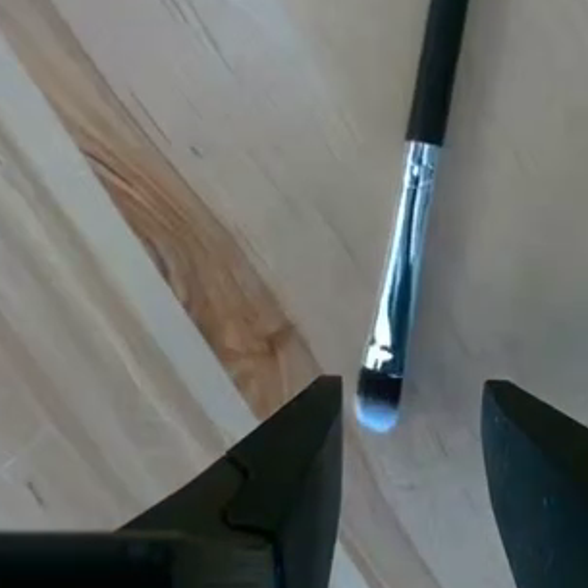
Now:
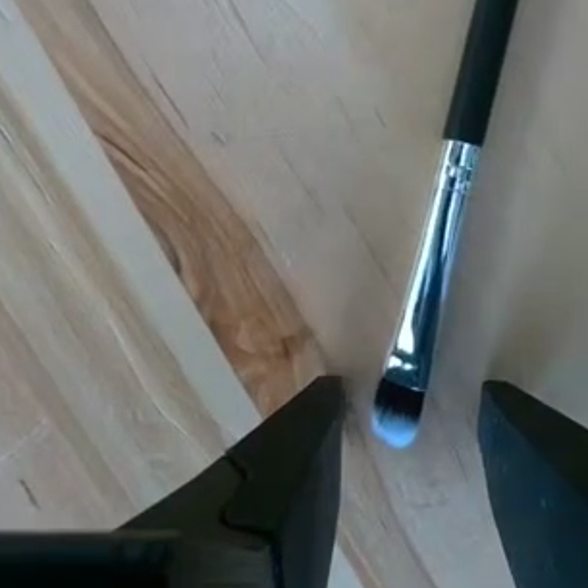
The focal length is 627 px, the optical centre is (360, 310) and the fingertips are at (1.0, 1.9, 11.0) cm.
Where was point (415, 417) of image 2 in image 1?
[394, 403]
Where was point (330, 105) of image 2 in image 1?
[299, 115]
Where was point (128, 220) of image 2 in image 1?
[118, 234]
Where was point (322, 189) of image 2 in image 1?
[298, 195]
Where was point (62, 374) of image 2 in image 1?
[64, 379]
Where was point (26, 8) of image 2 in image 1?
[15, 47]
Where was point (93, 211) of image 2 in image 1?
[85, 225]
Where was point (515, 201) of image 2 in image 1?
[478, 194]
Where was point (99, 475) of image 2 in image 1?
[103, 476]
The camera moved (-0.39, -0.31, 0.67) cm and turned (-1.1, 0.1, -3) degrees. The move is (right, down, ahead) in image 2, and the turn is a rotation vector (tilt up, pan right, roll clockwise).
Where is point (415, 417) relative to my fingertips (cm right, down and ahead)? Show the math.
Match in image 1: (394, 403)
Lens distortion: small
Corrected for the turn = (394, 403) rotated by (1.1, -0.1, 3) degrees = (388, 392)
Shift in x = 388 − 415 = -27 px
Pixels from centre = 388 − 360 = 28 px
Depth = (focal length × move right − pixels from centre × move ahead) ÷ shift = (627 × (-0.39) − 28 × 0.67) ÷ (-27) = (-244.53 − 18.76) ÷ (-27) = -263.29 ÷ (-27) = 9.8 cm
Right of the camera = (x − centre x) × depth ÷ focal length = (415 − 360) × 9.8 ÷ 627 = 0.9 cm
Down from the camera = (y − centre y) × depth ÷ focal length = (417 − 310) × 9.8 ÷ 627 = 1.7 cm
Offset = (right, down, depth) − fingertips = (0.9, 1.7, 9.8) − (1.0, 1.9, 11.0) = (-0.1, -0.2, -1.2) cm
Is that point where the fingertips would close? yes
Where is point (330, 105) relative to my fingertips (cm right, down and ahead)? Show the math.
Match in image 1: (299, 115)
Lens distortion: small
Corrected for the turn = (299, 115) rotated by (1.1, -0.1, 3) degrees = (308, 99)
Shift in x = 308 − 330 = -22 px
Pixels from centre = 308 − 360 = -52 px
Depth = (focal length × move right − pixels from centre × move ahead) ÷ shift = (627 × (-0.39) − (-52) × 0.67) ÷ (-22) = (-244.53 − (-34.84)) ÷ (-22) = -209.69 ÷ (-22) = 9.5 cm
Right of the camera = (x − centre x) × depth ÷ focal length = (330 − 360) × 9.5 ÷ 627 = -0.5 cm
Down from the camera = (y − centre y) × depth ÷ focal length = (105 − 310) × 9.5 ÷ 627 = -3.1 cm
Offset = (right, down, depth) − fingertips = (-0.5, -3.1, 9.5) − (1.0, 1.9, 11.0) = (-1.5, -5.0, -1.5) cm
Is that point where the fingertips would close? no
